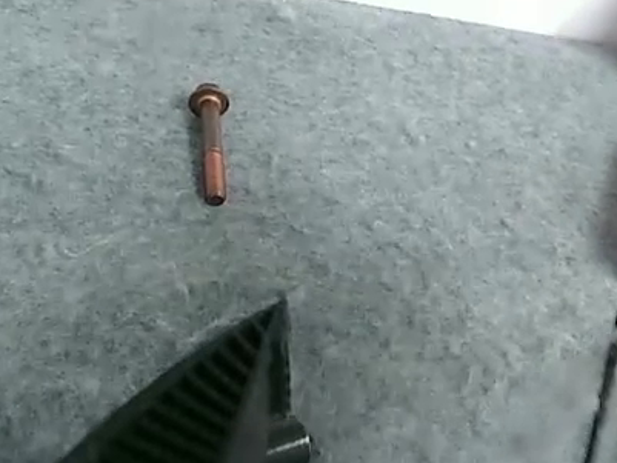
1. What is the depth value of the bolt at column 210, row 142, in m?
0.335m or so.
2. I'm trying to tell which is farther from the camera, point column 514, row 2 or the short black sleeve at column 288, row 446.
Probably point column 514, row 2.
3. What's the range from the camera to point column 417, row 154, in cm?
39.7cm.
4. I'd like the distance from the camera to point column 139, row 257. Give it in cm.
The camera is 28.5cm from point column 139, row 257.
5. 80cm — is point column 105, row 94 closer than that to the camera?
yes
